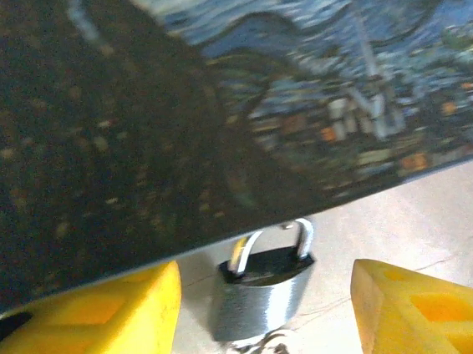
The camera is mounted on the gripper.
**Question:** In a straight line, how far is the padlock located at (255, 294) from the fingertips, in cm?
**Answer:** 1.0 cm away.

